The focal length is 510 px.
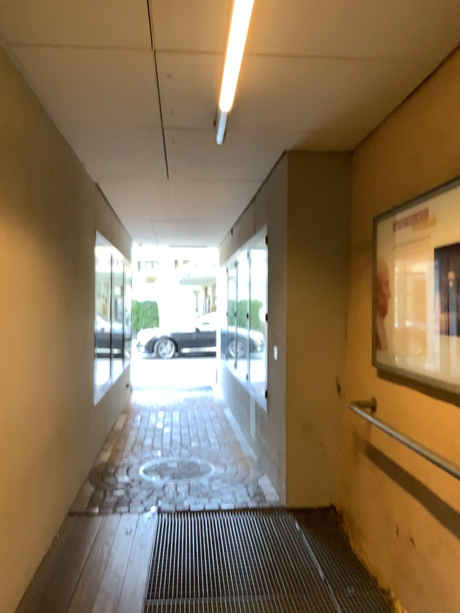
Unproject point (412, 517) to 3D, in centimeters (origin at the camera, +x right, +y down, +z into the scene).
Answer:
(88, 103, 249)

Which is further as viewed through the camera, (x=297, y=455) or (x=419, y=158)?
(x=297, y=455)

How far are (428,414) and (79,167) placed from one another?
3006 millimetres

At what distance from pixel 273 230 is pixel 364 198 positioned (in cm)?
90

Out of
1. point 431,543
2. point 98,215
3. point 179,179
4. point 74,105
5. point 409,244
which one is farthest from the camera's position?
point 98,215

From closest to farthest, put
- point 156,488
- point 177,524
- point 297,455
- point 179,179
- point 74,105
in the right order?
point 74,105 → point 177,524 → point 297,455 → point 156,488 → point 179,179

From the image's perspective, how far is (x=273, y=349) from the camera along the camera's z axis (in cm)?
423

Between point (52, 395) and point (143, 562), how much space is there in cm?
110

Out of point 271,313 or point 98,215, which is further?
point 98,215

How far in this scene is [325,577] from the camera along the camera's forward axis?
9.10 feet

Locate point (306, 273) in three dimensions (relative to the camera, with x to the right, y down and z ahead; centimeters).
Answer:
(55, -23, 374)

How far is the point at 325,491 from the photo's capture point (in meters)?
3.74

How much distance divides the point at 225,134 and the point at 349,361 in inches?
69.7

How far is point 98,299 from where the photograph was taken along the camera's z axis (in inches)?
191

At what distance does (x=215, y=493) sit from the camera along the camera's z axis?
397cm

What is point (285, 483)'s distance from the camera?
381 cm

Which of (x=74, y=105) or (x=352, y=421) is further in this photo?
(x=352, y=421)

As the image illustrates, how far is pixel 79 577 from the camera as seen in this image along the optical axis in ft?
8.98

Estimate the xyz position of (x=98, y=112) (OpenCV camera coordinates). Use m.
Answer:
(-0.76, -1.11, 2.96)

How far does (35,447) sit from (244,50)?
88.6 inches

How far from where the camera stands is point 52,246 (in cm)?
306

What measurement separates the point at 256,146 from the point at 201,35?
142 centimetres

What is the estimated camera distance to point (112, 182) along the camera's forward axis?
4535mm
